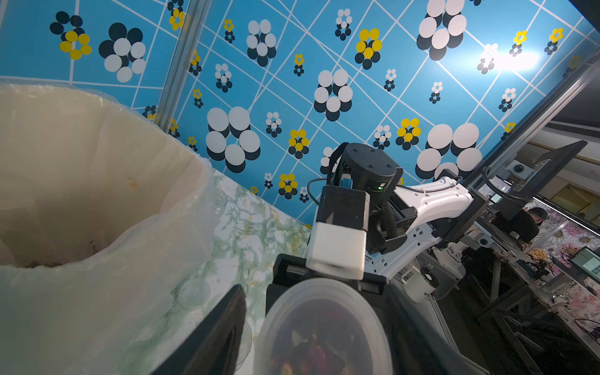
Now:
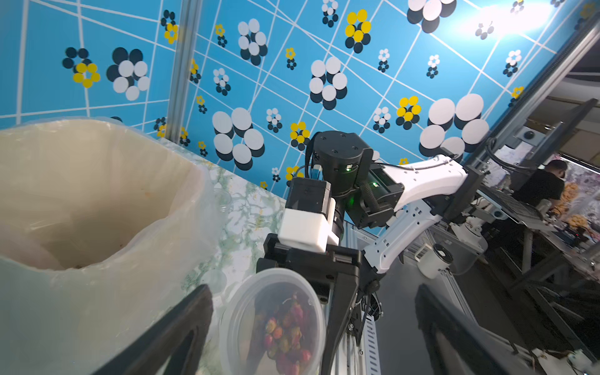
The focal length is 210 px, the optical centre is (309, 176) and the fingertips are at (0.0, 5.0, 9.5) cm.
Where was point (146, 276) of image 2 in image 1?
[135, 282]
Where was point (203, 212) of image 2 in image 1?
[204, 211]
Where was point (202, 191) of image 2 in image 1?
[204, 187]
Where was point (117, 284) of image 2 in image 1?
[100, 290]
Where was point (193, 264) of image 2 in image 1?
[187, 270]
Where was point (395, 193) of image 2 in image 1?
[409, 218]
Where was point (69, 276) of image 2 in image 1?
[39, 276]
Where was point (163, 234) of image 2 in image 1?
[160, 231]
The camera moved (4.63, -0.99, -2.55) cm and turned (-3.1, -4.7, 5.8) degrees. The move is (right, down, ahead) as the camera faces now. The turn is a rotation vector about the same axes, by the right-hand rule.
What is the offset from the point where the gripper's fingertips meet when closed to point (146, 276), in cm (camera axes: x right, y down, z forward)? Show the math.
Same point in image 1: (135, 282)
Lens distortion: small
Corrected for the turn = (135, 282) rotated by (3.1, 4.7, -5.8) degrees = (176, 277)
Parallax in x = 176 - 146 = 30 px
Pixels from centre = 176 - 309 = -133 px
Depth = (focal length * move right - pixels from centre * move ahead) / parallax = (210 * 4.63 - (-133) * (-2.55)) / 30 = (972.3 - 339.15) / 30 = 633.15 / 30 = 21.1 cm
Right of the camera ~ -16.5 cm
Down from the camera ~ 9.4 cm
Offset = (right, down, depth) - fingertips = (-16.5, 9.4, 21.1) - (0.0, 5.0, 9.5) = (-16.5, 4.4, 11.6) cm
Between the fingers? no
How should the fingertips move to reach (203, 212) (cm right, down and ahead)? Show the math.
Same point in image 1: (204, 211)
Lens distortion: small
Corrected for the turn = (204, 211) rotated by (3.1, 4.7, -5.8) degrees = (229, 207)
Parallax in x = 229 - 203 = 26 px
Pixels from centre = 229 - 309 = -80 px
Depth = (focal length * move right - pixels from centre * move ahead) / parallax = (210 * 4.63 - (-80) * (-2.55)) / 26 = (972.3 - 204) / 26 = 768.3 / 26 = 29.5 cm
Right of the camera ~ -15.0 cm
Down from the camera ~ 4.7 cm
Offset = (right, down, depth) - fingertips = (-15.0, 4.7, 29.5) - (0.0, 5.0, 9.5) = (-15.0, -0.3, 20.0) cm
Between the fingers? no
